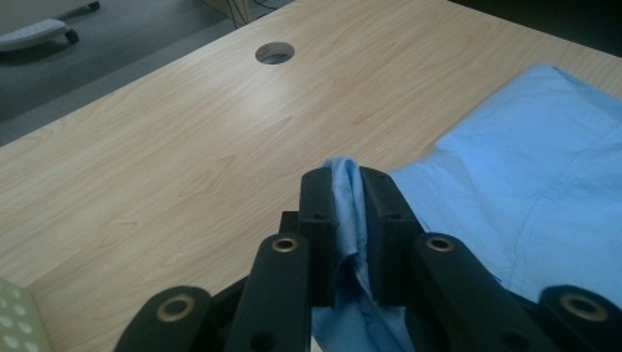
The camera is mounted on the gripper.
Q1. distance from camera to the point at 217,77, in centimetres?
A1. 37.2 centimetres

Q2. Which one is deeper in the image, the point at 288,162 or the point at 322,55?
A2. The point at 322,55

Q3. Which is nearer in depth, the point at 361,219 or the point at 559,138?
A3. The point at 361,219

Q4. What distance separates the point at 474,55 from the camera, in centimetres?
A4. 37.0 centimetres

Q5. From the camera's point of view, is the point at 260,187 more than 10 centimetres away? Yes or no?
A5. Yes

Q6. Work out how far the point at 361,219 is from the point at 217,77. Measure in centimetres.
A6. 33.1 centimetres

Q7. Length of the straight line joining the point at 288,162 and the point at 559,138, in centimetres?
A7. 23.1 centimetres

